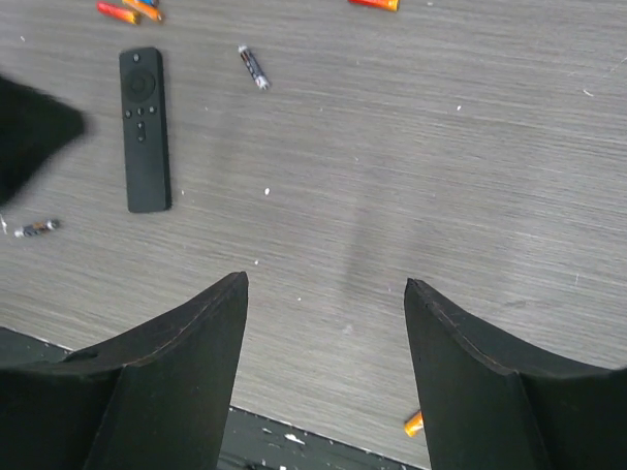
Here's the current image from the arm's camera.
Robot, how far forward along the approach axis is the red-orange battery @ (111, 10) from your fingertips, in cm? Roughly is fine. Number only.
32
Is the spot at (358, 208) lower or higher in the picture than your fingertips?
higher
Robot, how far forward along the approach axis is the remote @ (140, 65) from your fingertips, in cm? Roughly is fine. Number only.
27
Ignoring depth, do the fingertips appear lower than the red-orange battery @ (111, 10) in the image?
yes
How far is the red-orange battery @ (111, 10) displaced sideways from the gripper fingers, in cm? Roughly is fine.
left 21
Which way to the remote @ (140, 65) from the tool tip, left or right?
left
